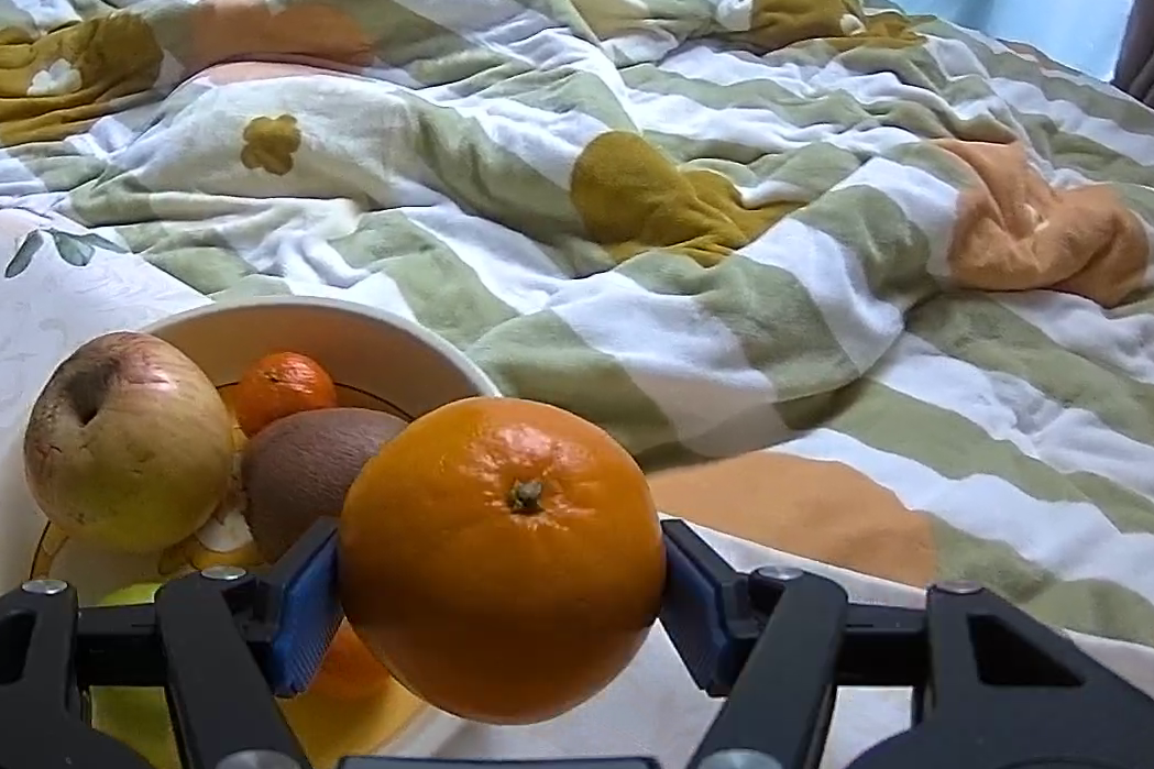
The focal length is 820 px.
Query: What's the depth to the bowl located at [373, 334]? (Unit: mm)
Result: Looks like 287 millimetres.
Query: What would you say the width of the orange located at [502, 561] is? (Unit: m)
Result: Somewhere near 0.049 metres.
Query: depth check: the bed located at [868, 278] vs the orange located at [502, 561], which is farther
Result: The bed is farther.
